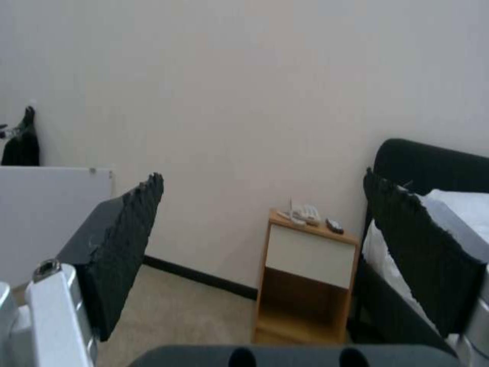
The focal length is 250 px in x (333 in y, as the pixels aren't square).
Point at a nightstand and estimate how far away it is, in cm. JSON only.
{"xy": [309, 261], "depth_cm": 105.7}
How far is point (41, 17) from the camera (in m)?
1.57
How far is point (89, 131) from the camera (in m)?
1.56
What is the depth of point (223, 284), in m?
1.48
